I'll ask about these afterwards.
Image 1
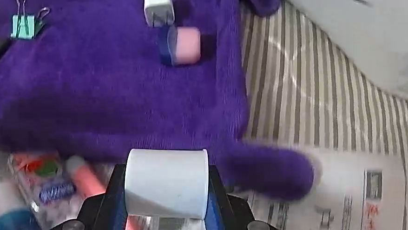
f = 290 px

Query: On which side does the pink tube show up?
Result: left
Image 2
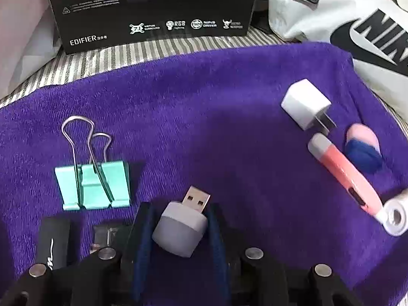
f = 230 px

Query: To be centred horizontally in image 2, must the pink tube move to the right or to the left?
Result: left
